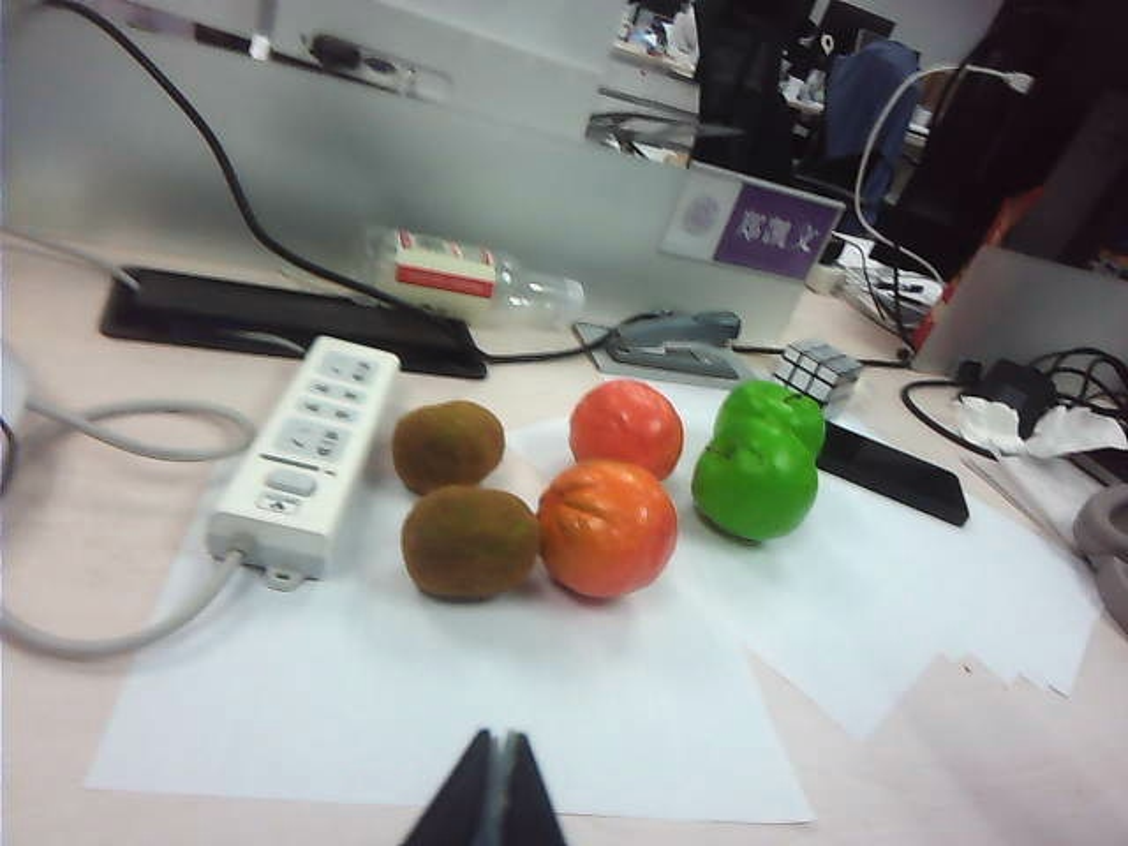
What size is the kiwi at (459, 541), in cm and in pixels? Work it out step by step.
Real span ≈ 6.7 cm
Opposite edges: (402, 541), (538, 541)
Span in the image = 538 - 402 = 136 px
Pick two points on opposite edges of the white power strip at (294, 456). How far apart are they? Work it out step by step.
Real span ≈ 5.6 cm
Opposite edges: (255, 442), (357, 480)
Span in the image = sqrt((357 - 255)^2 + (480 - 442)^2) = 109 px
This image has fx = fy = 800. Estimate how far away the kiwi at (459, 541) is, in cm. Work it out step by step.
Depth = focal length * real span / span in the image = 800 * 6.7 / 136 = 39.4 cm
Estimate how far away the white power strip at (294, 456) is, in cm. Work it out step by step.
Depth = focal length * real span / span in the image = 800 * 5.6 / 109 = 41.1 cm
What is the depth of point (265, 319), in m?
0.57
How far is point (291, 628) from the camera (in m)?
0.37
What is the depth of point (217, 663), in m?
0.34
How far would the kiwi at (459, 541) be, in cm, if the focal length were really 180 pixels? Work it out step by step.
Depth = focal length * real span / span in the image = 180 * 6.7 / 136 = 8.9 cm
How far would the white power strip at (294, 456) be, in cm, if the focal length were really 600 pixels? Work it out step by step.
Depth = focal length * real span / span in the image = 600 * 5.6 / 109 = 30.8 cm
